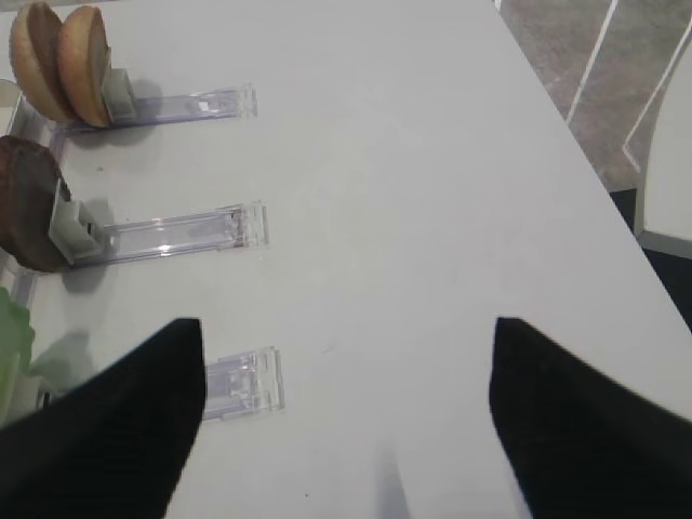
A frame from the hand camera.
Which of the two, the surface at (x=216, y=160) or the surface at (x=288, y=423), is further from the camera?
surface at (x=216, y=160)
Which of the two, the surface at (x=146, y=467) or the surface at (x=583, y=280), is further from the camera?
surface at (x=583, y=280)
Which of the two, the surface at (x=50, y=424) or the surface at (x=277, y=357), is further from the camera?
surface at (x=277, y=357)
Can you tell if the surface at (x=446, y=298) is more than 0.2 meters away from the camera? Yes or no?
Yes.
